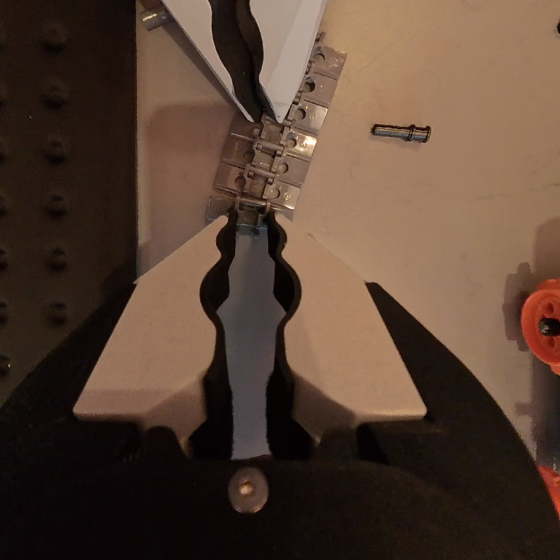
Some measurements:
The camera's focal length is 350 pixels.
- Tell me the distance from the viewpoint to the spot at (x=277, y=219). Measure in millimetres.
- approx. 125mm
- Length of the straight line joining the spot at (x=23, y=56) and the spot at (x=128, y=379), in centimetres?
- approx. 13.8cm
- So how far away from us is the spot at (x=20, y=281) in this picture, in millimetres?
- approx. 132mm
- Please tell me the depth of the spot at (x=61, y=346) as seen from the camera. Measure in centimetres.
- approx. 7.3cm
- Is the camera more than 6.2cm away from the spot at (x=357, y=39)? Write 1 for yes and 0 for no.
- 1
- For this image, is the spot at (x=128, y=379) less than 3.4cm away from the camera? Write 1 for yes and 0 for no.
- 0
